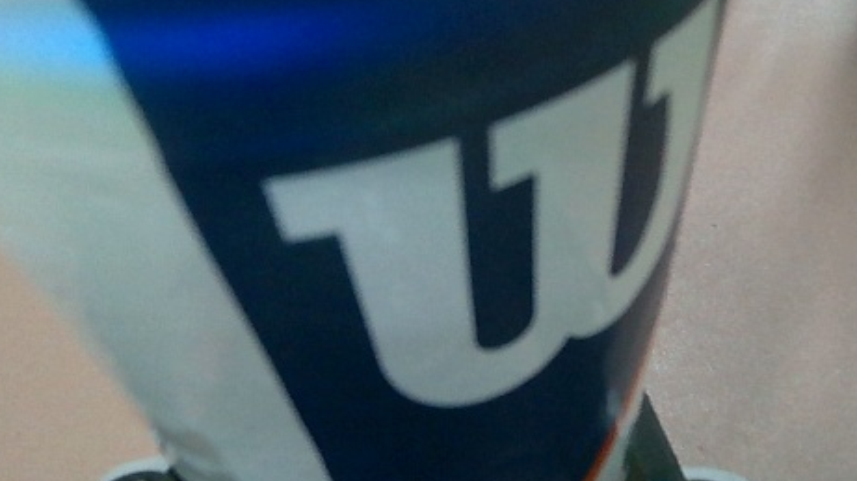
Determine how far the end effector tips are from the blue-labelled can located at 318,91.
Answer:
Something like 12.7 cm.
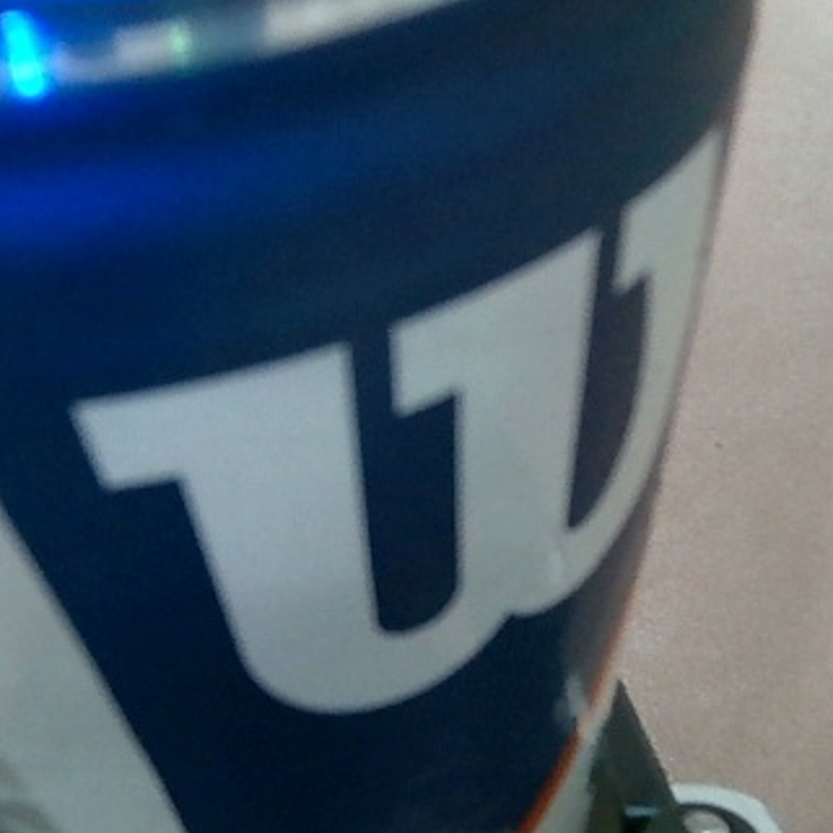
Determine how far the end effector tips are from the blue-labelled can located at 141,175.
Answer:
Something like 13.5 cm.
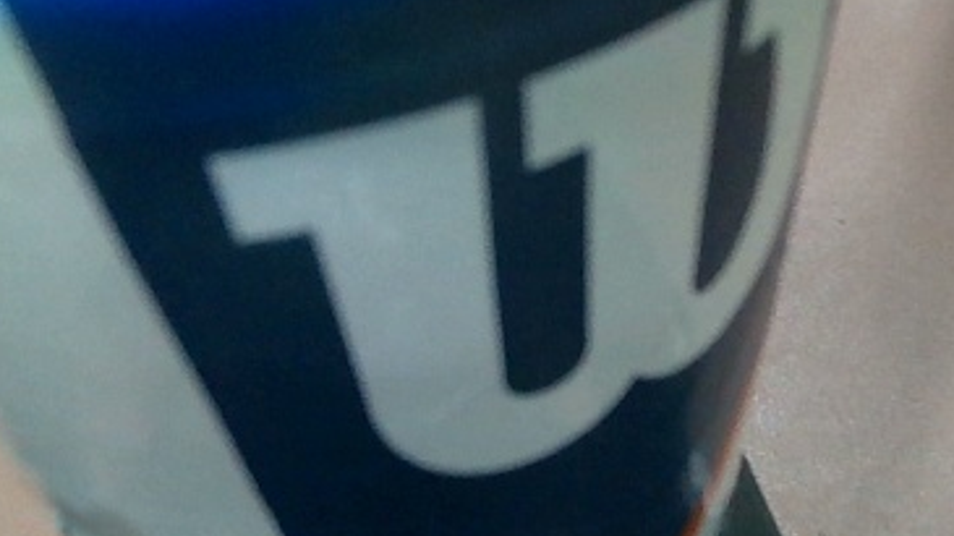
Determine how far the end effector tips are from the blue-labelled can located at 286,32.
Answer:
Something like 12.6 cm.
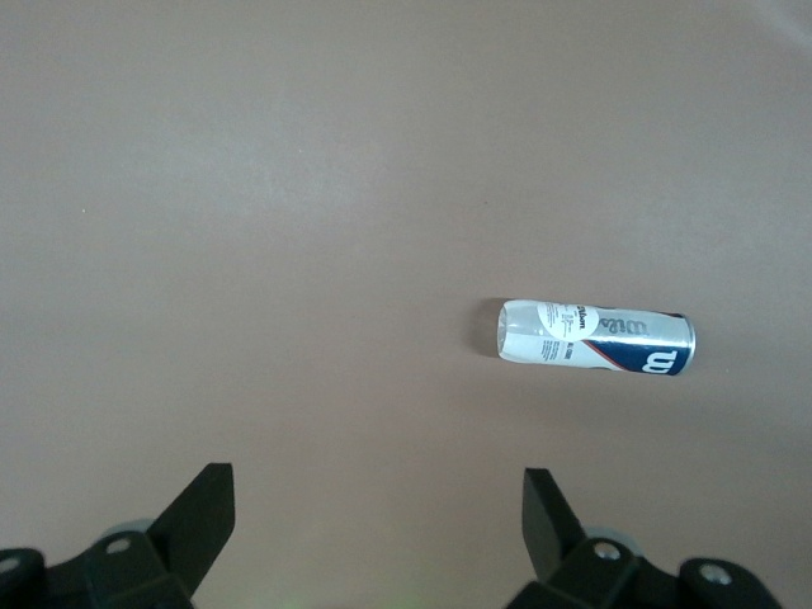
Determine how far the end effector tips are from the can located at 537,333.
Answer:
Something like 41.8 cm.
